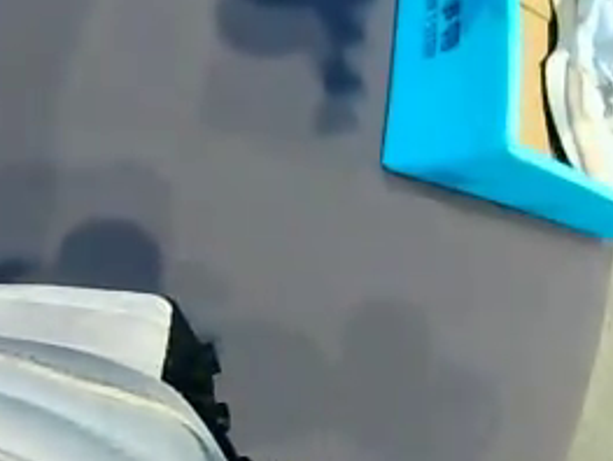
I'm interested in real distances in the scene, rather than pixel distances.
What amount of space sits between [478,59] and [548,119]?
216 mm

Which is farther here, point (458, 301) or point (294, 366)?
point (458, 301)

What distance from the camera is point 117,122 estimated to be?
315 millimetres

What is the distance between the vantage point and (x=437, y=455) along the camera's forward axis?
0.415 m

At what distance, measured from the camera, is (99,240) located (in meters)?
0.311

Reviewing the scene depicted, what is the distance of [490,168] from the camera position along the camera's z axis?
301 mm

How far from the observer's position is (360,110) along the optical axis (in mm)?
379

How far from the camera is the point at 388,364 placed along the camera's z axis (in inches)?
15.41

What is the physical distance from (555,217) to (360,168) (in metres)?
0.211

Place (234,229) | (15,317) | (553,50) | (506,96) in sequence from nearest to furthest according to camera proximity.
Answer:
1. (15,317)
2. (506,96)
3. (234,229)
4. (553,50)

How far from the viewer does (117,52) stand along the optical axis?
1.028ft

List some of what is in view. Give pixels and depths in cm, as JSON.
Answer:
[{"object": "table", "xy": [120, 19], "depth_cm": 31.3}]

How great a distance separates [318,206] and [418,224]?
0.090 m

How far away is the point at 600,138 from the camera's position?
1.308 feet

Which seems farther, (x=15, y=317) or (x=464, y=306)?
(x=464, y=306)

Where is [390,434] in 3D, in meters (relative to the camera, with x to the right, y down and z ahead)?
(0.076, 0.174, 0.395)

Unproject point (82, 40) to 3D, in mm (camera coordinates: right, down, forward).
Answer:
(-153, -140, 304)
